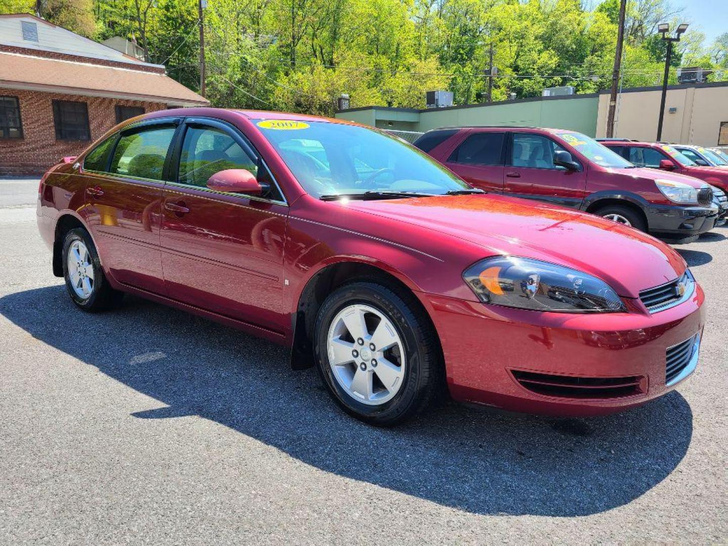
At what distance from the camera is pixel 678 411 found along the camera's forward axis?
3.13 m

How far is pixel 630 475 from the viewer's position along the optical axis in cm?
252

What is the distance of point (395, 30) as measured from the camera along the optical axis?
57.3 metres

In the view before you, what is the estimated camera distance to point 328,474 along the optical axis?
98.5 inches

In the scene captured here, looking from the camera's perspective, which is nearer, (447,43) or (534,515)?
(534,515)

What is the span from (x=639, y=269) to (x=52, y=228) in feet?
14.9

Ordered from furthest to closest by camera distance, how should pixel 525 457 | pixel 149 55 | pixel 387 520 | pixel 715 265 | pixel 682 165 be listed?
pixel 149 55 → pixel 682 165 → pixel 715 265 → pixel 525 457 → pixel 387 520

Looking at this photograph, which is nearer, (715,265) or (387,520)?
(387,520)

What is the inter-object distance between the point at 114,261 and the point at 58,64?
87.1 ft

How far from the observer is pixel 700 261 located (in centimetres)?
761

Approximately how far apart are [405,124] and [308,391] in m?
36.9

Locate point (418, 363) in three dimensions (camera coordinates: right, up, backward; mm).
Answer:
(251, -415, -2672)

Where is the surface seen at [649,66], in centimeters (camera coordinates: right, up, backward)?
(3327, 2408, -6806)

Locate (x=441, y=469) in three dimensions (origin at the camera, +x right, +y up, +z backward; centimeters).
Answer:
(34, -86, -254)

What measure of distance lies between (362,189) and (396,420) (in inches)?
53.2

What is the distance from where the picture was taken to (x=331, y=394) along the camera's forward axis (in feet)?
10.1

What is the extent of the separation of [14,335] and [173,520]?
2.77 meters

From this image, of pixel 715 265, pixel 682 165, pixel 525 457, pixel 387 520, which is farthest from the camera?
pixel 682 165

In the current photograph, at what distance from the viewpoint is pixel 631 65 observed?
218 ft

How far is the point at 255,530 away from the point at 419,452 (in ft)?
2.85

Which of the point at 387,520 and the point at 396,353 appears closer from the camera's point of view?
the point at 387,520

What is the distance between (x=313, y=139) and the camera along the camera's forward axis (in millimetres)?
3658

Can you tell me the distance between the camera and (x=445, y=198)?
3.50 m
